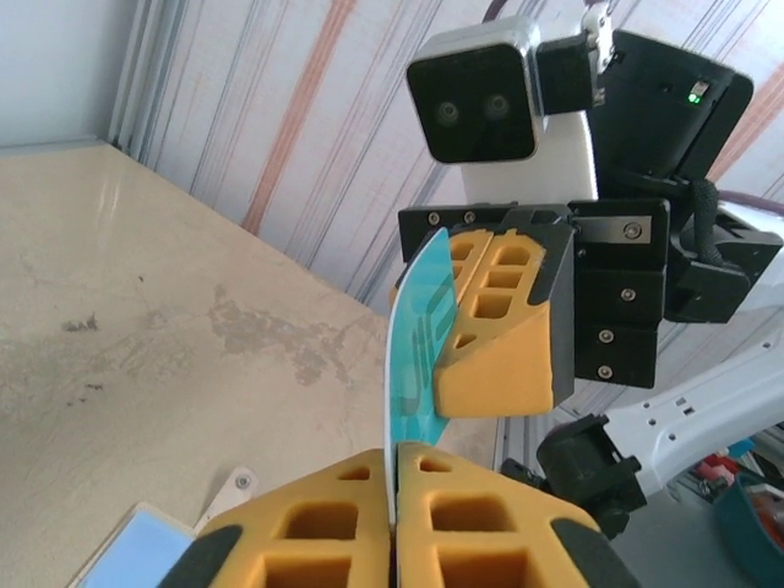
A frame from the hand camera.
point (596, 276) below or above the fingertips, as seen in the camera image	above
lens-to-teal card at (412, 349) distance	10.8 centimetres
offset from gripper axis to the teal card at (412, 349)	0.5 centimetres right, then 1.2 centimetres up
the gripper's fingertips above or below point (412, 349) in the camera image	below
